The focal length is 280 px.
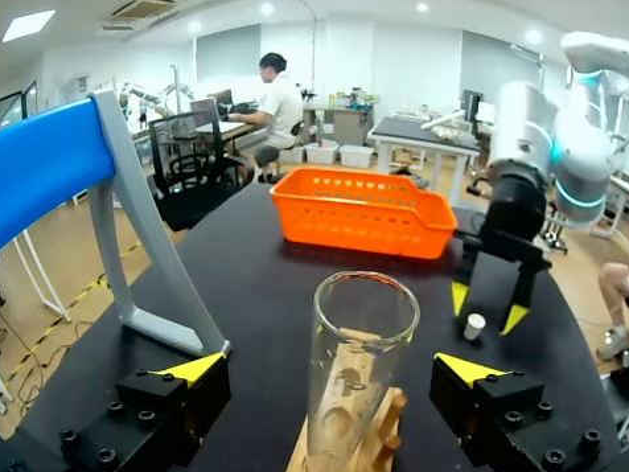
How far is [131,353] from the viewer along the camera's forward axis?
258 mm

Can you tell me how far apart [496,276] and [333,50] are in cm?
513.9

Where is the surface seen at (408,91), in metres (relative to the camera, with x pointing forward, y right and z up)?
(4.287, 1.622, 2.572)

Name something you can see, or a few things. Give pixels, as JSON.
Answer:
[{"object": "test tube", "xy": [358, 361]}]

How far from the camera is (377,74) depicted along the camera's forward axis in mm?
4288

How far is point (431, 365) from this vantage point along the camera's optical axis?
25.5cm

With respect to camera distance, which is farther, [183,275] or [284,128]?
[284,128]

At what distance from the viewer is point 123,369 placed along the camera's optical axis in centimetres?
23.7

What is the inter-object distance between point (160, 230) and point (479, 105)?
5.225 meters

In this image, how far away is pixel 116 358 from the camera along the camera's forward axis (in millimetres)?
248

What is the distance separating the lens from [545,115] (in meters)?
0.274

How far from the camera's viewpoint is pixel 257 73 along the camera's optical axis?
16.046 ft

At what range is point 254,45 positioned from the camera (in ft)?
15.126

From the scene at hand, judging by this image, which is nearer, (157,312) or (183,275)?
(183,275)

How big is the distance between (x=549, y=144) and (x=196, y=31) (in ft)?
20.367

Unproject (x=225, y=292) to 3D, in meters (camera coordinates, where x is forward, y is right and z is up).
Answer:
(0.359, -0.121, -0.075)

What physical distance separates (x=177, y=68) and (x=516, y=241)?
3.182 m

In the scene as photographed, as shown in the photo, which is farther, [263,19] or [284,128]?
[263,19]
